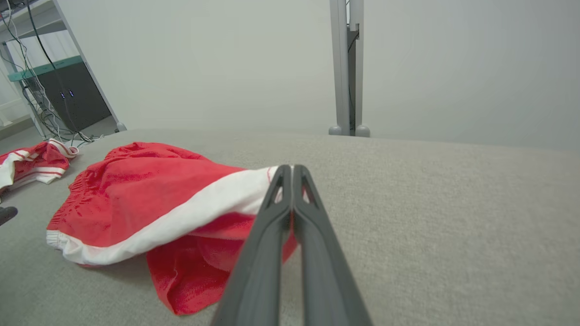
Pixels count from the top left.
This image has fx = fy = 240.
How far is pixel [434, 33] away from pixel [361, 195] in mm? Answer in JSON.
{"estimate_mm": 457}
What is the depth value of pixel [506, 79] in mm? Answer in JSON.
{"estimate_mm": 482}
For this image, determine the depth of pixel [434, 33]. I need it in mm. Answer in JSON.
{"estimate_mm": 493}
